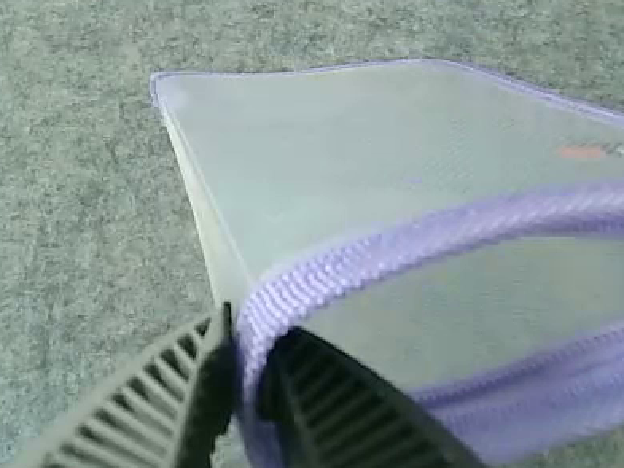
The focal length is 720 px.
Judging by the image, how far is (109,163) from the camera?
1.000ft

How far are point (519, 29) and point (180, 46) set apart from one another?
15.4 centimetres

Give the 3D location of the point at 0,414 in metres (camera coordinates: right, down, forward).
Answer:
(-0.117, 0.068, 0.271)

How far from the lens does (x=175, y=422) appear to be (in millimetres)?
100

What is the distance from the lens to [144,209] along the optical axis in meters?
0.30

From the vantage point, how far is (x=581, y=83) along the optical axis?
316mm

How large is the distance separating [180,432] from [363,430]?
0.03 metres

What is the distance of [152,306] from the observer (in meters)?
0.28

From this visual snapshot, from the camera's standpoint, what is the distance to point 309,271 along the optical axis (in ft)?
0.39

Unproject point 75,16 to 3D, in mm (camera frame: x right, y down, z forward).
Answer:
(-110, -101, 329)

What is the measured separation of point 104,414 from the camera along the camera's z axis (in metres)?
0.10

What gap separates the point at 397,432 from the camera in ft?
0.32

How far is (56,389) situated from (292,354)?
18.5cm

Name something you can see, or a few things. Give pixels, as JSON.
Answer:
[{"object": "pouch", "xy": [422, 169]}]

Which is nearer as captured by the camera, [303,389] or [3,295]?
[303,389]

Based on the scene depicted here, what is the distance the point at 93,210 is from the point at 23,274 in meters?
0.04

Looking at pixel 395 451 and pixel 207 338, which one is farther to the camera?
pixel 207 338

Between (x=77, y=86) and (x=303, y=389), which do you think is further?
(x=77, y=86)
